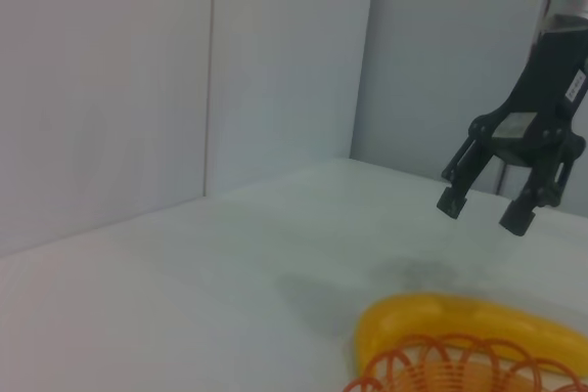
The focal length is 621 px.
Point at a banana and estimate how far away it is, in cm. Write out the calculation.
Position in the image: (469, 321)
Edge pixels: (354, 333), (587, 336)
Span in the image = √((587 - 354)² + (336 - 333)²) = 233 px
True span ≈ 18.4 cm
Depth = focal length · true span / span in the image = 621 · 18.4 / 233 = 49.0 cm
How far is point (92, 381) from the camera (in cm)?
40.5
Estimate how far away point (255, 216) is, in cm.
72.7
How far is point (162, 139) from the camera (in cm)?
66.9
